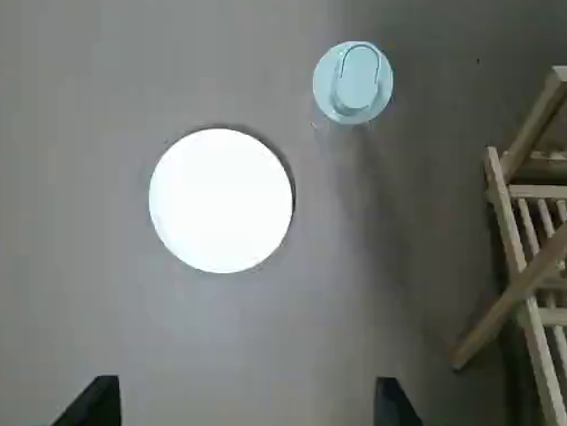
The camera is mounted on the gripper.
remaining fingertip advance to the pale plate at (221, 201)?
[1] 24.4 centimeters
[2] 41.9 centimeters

[2]

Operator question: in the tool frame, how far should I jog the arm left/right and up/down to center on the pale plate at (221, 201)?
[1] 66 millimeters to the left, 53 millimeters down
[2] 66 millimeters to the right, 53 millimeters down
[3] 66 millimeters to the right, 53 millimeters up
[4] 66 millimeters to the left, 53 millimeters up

[4]

